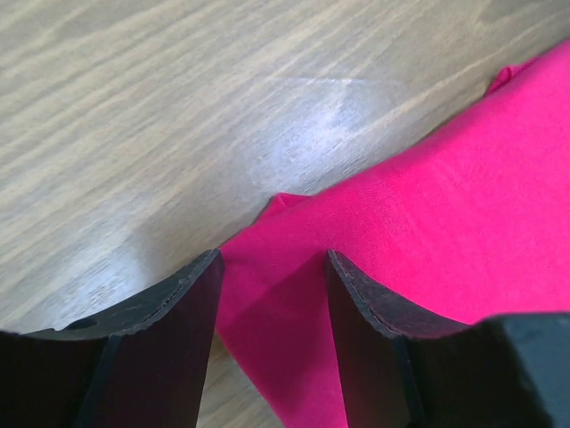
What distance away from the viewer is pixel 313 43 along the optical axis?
0.553ft

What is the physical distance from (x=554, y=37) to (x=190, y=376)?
0.263m

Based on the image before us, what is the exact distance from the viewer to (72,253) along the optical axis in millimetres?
144

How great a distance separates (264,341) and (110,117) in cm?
11.7

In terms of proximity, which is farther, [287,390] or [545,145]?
[545,145]

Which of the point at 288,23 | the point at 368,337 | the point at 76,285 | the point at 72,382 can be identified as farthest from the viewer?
the point at 288,23

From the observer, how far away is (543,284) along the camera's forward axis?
0.605 feet

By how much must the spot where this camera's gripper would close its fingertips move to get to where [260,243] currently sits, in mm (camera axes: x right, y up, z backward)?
(-6, 6, -2)

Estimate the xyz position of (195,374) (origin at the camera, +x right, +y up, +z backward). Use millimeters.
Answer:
(-30, -50, -111)

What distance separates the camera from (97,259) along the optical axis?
0.147 meters

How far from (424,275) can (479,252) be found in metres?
0.034

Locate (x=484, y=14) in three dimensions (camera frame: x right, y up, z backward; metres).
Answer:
(0.110, 0.114, -0.192)

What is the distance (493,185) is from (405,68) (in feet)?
0.249

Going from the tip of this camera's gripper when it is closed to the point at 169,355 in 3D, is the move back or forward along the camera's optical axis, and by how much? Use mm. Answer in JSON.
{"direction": "back", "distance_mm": 62}

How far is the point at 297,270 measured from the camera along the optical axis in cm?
15.4

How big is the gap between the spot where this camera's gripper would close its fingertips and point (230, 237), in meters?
0.024

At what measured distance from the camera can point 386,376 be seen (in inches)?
2.64

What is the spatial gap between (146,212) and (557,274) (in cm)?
21.2

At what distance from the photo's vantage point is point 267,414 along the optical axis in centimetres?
16.5

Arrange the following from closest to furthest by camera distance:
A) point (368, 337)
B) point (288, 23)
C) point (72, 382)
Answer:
point (72, 382)
point (368, 337)
point (288, 23)

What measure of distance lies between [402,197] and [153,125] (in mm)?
117

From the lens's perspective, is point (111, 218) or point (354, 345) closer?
point (354, 345)

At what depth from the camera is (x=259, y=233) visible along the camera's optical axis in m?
0.152

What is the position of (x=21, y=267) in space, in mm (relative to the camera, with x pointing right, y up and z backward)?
(-108, -19, -140)

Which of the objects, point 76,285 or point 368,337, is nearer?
point 368,337

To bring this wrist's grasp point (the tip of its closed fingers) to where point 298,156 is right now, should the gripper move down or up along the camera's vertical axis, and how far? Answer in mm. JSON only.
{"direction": "up", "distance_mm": 46}

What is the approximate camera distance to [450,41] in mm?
187
